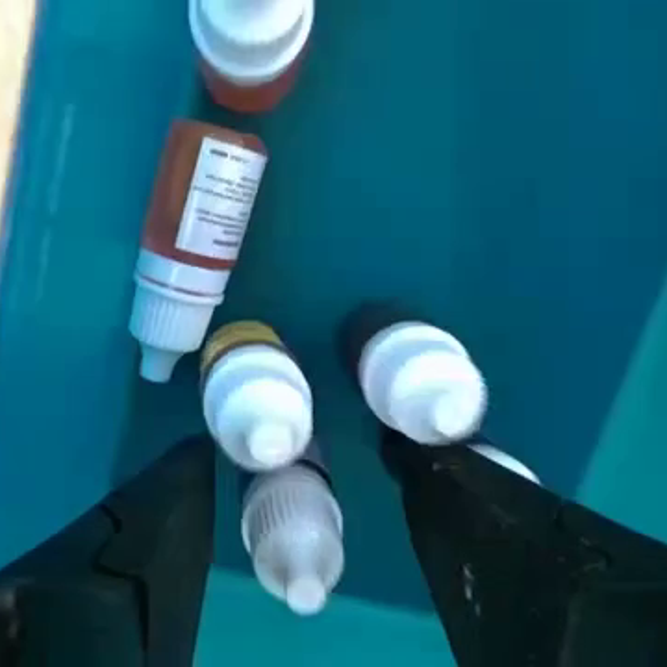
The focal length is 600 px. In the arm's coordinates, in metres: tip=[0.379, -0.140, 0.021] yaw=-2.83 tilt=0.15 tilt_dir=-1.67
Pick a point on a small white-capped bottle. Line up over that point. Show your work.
Small white-capped bottle: pixel (288, 534)
Spot straight below the gripper: (303, 444)
Gap right in the image ≈ -0.006 m
Gap up in the image ≈ -0.004 m
Image right, in the arm's axes = (cos(yaw), sin(yaw)) = (cos(-2.83), sin(-2.83)) = (-0.952, -0.307)
Image up, in the arm's axes = (-sin(yaw), cos(yaw)) = (0.307, -0.952)
Move = gap right × image right + gap up × image up = -0.006 × (-0.952, -0.307) + (-0.004) × (0.307, -0.952) = (0.004, 0.006) m
Target = tip + move = (0.379, -0.140) + (0.004, 0.006) = (0.383, -0.134) m
Distance to move = √(0.004² + 0.006²) = 0.007 m
Lined up to begin with (within 0.02 m)? 0.007 < 0.02, so yes
